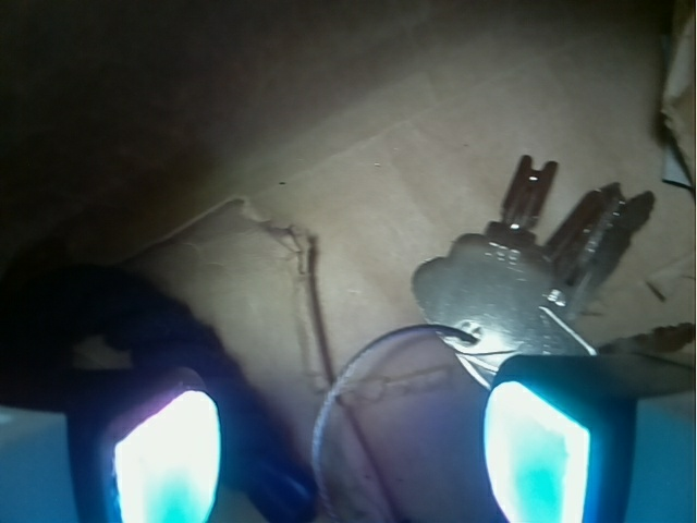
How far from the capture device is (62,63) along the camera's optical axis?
0.071 m

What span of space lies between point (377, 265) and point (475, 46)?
6.7 centimetres

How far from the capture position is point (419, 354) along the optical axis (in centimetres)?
8.8

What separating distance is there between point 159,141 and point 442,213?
0.079 m

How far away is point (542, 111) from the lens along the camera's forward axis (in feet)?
0.300

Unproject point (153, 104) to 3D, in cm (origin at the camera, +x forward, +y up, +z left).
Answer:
(9.0, 4.2, 4.6)

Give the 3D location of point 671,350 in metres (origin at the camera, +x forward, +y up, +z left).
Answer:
(0.078, -0.020, -0.081)

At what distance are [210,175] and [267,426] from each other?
70 mm

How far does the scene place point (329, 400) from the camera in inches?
3.51

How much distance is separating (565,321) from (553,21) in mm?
84

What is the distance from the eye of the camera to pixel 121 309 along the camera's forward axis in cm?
9.7

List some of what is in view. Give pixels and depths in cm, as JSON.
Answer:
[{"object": "silver keys", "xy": [512, 274], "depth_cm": 8.7}]

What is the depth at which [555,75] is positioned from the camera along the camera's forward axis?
0.092 meters

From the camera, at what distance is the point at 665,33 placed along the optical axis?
0.088m

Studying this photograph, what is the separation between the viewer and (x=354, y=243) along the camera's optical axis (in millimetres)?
95
